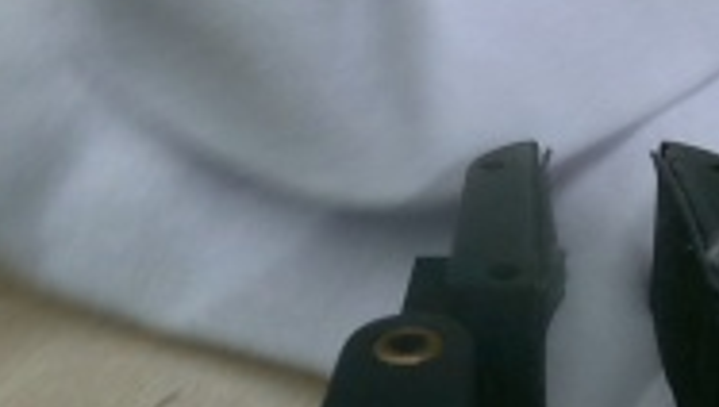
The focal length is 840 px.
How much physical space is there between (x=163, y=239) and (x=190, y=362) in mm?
14

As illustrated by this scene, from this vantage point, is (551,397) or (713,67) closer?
(551,397)

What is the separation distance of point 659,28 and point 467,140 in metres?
0.04

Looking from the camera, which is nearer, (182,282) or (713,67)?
(182,282)

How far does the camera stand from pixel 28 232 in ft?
0.31

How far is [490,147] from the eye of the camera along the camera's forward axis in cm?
10.3

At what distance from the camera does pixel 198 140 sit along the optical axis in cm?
10.1

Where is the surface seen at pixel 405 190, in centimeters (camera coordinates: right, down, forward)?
(0.6, -0.2, 9.9)

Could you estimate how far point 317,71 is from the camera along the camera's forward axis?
0.335 feet

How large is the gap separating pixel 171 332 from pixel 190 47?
3.3cm

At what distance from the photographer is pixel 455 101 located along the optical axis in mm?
105

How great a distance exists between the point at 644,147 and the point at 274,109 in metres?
0.05

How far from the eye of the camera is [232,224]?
0.10 metres

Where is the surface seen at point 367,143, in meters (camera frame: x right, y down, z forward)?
(0.001, -0.007, 0.100)

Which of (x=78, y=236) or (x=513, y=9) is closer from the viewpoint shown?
(x=78, y=236)

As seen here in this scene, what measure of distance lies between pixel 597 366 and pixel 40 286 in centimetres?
6.1

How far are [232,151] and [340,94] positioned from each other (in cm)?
1.4

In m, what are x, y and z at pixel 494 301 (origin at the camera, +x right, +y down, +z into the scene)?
(0.012, 0.008, 0.071)

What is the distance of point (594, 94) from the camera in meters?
0.11

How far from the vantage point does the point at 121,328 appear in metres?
0.09

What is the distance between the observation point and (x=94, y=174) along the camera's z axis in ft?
0.32
